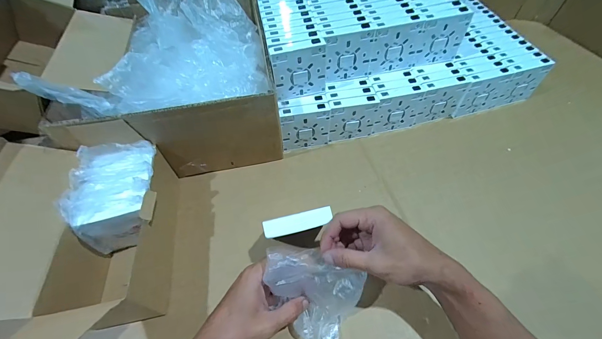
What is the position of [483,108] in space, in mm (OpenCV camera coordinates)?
(368, -123, 540)

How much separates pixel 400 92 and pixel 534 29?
0.629 m

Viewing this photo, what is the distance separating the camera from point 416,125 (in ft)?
1.743

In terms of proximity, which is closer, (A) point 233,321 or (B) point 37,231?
(A) point 233,321

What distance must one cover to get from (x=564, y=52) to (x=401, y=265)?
84.9 centimetres

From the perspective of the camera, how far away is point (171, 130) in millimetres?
384

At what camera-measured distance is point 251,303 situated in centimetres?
28.1

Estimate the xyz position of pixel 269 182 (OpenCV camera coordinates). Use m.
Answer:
(-0.056, 0.023, 0.480)

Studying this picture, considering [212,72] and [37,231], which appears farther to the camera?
[212,72]

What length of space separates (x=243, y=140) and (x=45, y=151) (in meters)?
0.272

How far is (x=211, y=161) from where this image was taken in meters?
0.453

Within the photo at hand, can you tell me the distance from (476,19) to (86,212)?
2.621 ft

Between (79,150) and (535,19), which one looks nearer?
(79,150)

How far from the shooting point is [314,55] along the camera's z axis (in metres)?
0.408

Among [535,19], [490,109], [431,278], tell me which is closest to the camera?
[431,278]

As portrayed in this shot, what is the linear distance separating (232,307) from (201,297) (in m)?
0.108

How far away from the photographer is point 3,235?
0.307m

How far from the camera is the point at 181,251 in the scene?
38.8 cm

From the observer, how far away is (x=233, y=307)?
27.5cm

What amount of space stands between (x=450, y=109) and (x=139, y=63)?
55.2cm

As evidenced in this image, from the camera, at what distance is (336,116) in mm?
463

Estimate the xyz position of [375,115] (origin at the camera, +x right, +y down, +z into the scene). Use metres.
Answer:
(0.134, -0.096, 0.482)

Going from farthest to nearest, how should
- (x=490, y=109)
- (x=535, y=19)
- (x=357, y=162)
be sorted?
1. (x=535, y=19)
2. (x=490, y=109)
3. (x=357, y=162)
